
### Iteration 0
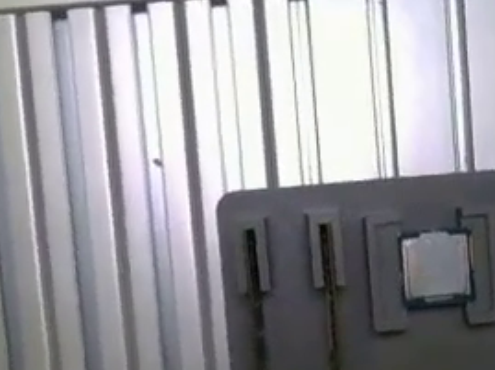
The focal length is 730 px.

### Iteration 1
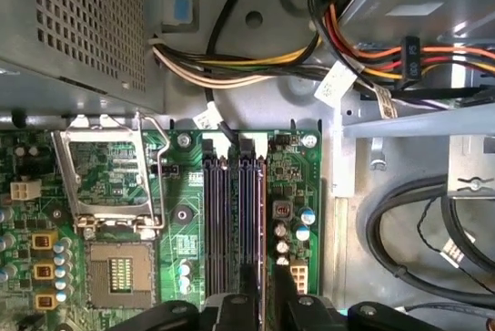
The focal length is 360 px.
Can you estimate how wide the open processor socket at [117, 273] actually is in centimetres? 4 cm
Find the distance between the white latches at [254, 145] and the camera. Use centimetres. 19 cm
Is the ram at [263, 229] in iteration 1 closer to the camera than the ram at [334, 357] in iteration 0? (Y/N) Y
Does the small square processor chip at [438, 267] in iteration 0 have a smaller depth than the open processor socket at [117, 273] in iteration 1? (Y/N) N
